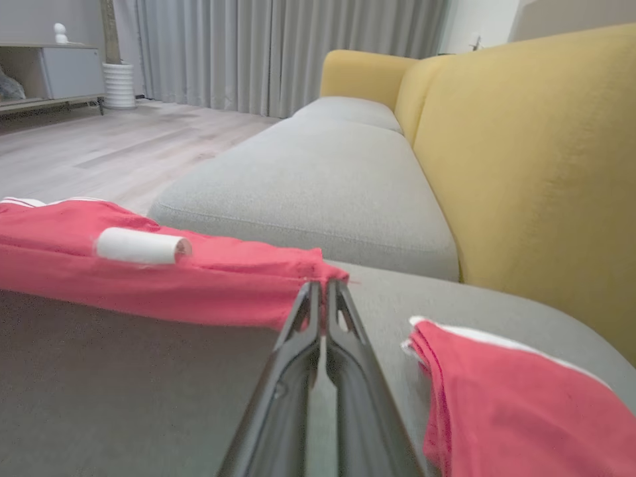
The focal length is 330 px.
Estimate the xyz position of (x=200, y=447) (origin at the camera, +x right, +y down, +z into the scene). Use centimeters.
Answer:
(-6.3, 11.1, 16.4)

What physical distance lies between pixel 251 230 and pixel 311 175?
19.9 cm

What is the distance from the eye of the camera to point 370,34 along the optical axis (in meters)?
3.091

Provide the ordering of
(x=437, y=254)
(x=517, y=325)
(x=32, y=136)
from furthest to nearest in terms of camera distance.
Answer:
(x=32, y=136), (x=437, y=254), (x=517, y=325)

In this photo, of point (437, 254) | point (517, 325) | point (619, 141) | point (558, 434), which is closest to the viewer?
point (558, 434)

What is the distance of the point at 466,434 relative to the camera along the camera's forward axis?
0.149 metres

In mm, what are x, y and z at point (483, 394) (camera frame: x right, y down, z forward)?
(87, 81, 162)

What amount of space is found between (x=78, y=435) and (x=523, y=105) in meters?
0.621

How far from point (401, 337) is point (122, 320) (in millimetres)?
217

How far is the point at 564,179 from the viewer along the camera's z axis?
39.3cm

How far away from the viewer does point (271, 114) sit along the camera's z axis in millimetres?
3501

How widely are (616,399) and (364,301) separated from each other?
19.2 centimetres

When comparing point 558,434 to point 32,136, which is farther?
point 32,136

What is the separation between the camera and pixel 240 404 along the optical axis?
18.8cm

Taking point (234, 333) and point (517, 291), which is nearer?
point (234, 333)

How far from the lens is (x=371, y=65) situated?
2417 millimetres

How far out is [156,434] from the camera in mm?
166

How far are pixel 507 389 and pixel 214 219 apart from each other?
0.467 m

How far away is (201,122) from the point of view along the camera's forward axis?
109.84 inches

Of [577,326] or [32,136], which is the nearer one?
[577,326]

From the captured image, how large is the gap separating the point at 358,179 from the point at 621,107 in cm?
41.2

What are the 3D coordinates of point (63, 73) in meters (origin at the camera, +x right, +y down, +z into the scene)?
(-1.730, -1.120, 2.242)

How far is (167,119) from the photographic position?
9.093 feet
